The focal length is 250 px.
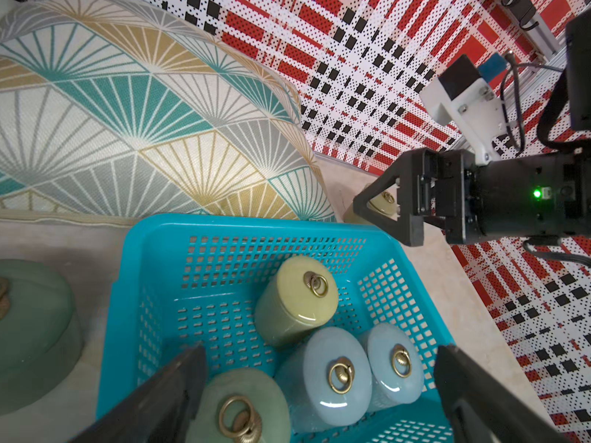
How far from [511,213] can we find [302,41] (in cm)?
49.4

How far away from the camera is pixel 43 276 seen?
19.6 cm

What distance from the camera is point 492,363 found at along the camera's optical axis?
47.2 cm

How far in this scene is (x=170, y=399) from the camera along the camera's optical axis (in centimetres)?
8.4

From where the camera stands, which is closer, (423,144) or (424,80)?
(424,80)

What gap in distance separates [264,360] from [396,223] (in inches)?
8.85

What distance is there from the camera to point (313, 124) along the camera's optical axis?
649mm

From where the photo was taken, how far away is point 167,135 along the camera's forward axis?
9.79 inches

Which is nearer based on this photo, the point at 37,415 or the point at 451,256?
the point at 37,415

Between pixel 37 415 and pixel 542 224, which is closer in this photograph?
pixel 542 224

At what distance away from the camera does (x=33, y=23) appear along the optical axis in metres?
0.240

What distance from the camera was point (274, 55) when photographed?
1.681ft

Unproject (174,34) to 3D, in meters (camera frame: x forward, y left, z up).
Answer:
(0.303, 0.139, 0.205)

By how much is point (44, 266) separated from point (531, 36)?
86.2 cm

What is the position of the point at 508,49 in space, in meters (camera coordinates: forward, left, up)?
(0.546, -0.514, 0.388)

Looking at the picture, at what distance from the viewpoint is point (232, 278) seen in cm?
32.3

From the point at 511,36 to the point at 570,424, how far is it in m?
0.813
